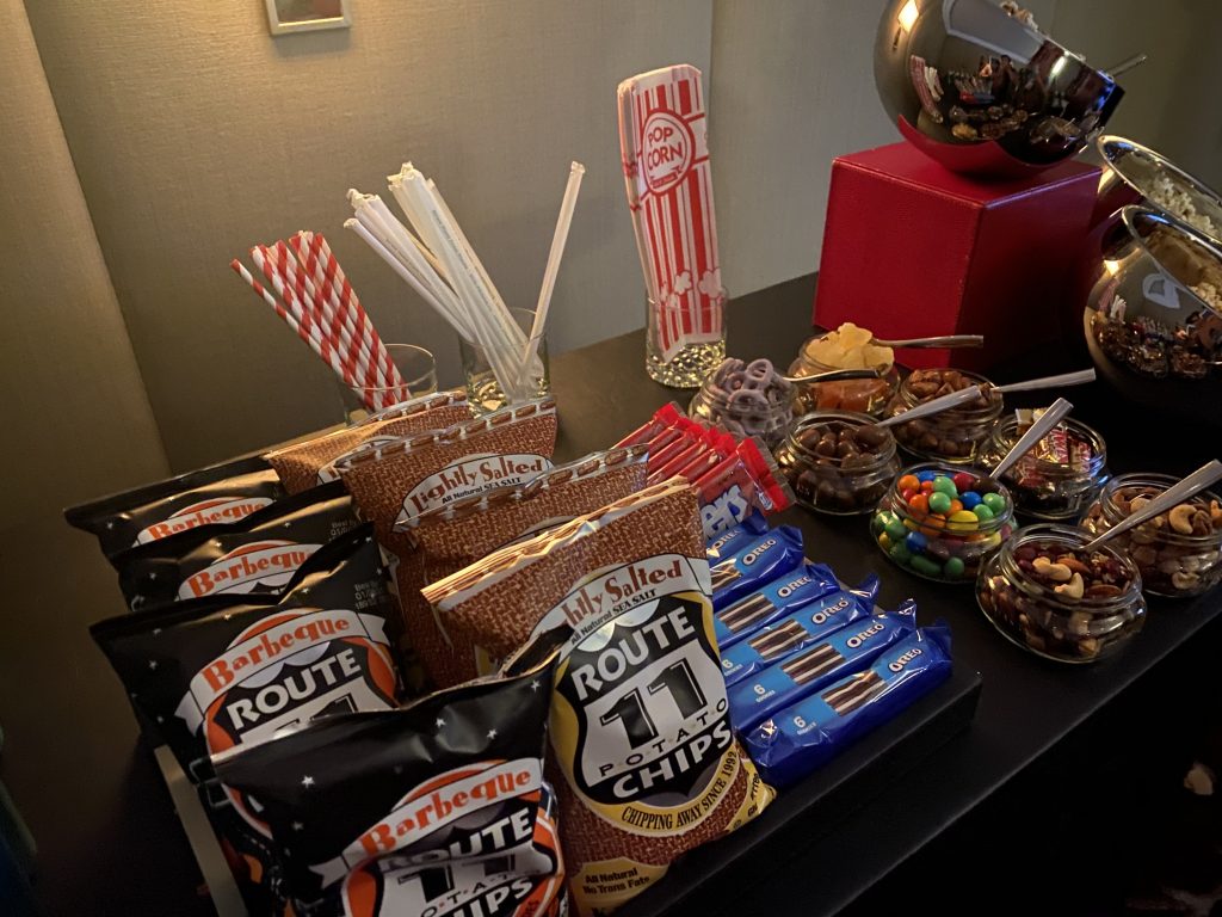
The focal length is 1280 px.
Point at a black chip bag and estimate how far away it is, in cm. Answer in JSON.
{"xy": [263, 654], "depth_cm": 58.2}
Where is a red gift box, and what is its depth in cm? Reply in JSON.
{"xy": [951, 253], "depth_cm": 97.0}
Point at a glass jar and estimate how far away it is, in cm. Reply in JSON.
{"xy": [1055, 608], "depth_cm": 71.7}
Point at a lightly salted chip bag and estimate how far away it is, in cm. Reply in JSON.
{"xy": [439, 486], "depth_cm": 66.2}
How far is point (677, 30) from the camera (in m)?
1.359
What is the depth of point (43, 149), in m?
0.972
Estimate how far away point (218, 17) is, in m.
1.047
